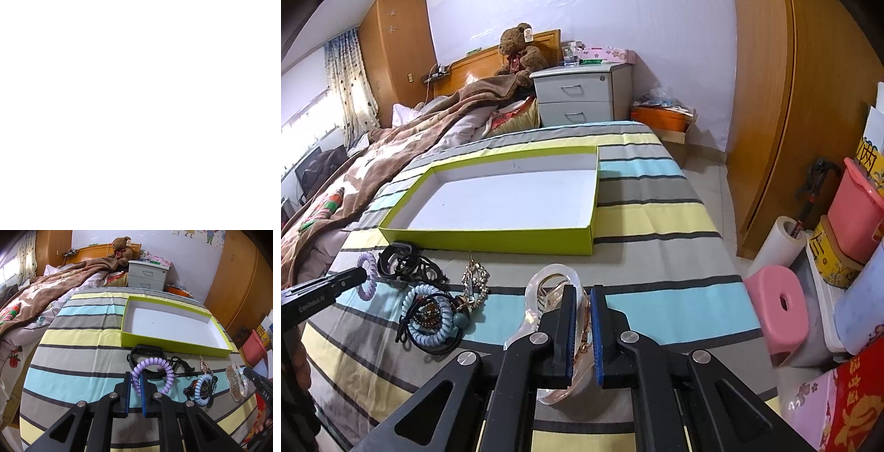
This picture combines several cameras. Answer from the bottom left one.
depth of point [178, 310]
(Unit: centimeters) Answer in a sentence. Looking through the camera, point [178, 310] is about 27.6 centimeters away.
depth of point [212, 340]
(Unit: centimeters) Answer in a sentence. Looking through the camera, point [212, 340] is about 23.9 centimeters away.
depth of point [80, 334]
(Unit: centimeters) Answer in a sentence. Looking through the camera, point [80, 334] is about 19.1 centimeters away.
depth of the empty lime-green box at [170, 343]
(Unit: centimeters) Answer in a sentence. Looking through the camera, the empty lime-green box at [170, 343] is about 17.1 centimeters away.
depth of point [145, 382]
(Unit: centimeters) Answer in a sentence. Looking through the camera, point [145, 382] is about 9.2 centimeters away.
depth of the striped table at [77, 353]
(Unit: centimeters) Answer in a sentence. Looking through the camera, the striped table at [77, 353] is about 16.4 centimeters away.
